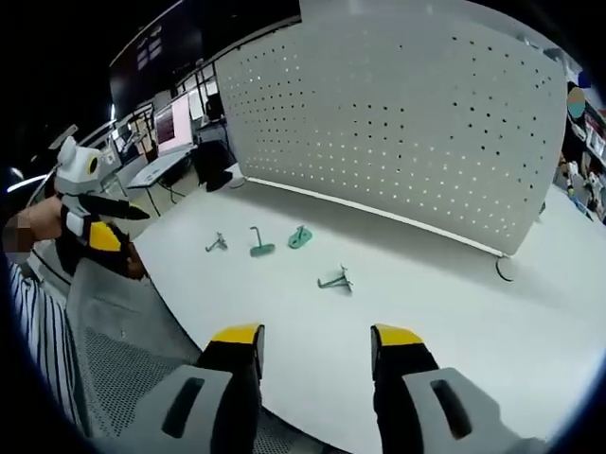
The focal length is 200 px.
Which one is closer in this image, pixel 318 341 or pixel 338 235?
pixel 318 341

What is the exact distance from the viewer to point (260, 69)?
0.970ft

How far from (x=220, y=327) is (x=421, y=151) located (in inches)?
15.44

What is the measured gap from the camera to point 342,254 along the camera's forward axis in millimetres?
316

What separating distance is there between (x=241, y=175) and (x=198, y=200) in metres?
0.163

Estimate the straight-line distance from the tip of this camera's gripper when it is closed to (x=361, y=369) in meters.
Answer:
0.121

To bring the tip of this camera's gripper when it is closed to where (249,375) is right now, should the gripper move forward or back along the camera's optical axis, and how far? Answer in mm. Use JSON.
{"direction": "back", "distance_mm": 65}

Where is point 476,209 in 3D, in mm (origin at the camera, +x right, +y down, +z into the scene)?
(265, -38, 249)

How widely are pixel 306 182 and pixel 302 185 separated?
1.8 centimetres

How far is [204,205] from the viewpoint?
0.492 metres

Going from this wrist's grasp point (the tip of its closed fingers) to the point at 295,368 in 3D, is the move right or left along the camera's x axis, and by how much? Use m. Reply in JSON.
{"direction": "left", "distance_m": 0.034}

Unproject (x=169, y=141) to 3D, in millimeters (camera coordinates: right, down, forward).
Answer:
(-656, -410, 651)

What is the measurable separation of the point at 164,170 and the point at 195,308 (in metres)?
0.548

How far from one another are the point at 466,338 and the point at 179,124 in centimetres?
103.2

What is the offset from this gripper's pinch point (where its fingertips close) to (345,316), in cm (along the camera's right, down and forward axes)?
(2.7, 5.2, 11.1)

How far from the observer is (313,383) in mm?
177

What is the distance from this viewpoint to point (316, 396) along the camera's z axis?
0.164m

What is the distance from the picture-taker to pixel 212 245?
35.8 centimetres

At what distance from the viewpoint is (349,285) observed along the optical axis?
0.269m

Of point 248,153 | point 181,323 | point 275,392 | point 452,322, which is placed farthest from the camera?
point 248,153

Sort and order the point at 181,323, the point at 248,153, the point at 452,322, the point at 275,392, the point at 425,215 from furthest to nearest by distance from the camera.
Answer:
the point at 248,153, the point at 425,215, the point at 181,323, the point at 452,322, the point at 275,392

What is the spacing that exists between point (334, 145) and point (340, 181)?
0.075 meters

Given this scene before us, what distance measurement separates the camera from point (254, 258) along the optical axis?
0.329m

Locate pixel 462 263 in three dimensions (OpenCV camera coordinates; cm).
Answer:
(24.6, 5.1, 26.7)

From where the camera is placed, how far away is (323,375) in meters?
0.184

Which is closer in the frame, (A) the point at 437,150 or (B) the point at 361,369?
(B) the point at 361,369
